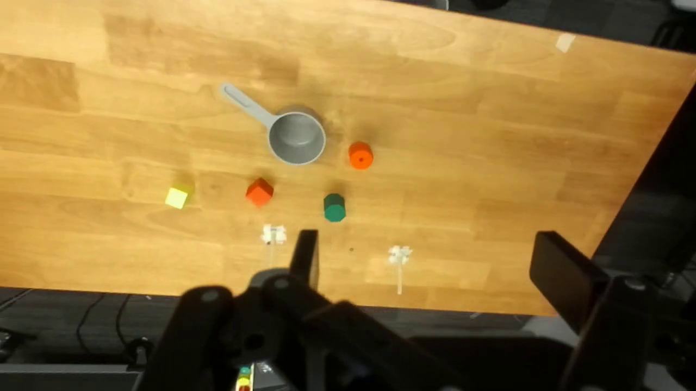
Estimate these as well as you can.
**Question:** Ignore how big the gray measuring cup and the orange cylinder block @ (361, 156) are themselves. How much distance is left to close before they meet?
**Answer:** 4.2 centimeters

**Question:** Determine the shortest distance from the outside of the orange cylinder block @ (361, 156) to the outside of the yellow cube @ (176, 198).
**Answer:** 27.4 centimeters

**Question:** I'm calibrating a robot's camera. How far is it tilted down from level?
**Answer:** 59 degrees

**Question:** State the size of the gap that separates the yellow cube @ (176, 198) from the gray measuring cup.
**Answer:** 16.8 centimeters

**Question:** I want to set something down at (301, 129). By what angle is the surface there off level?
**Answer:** 2 degrees

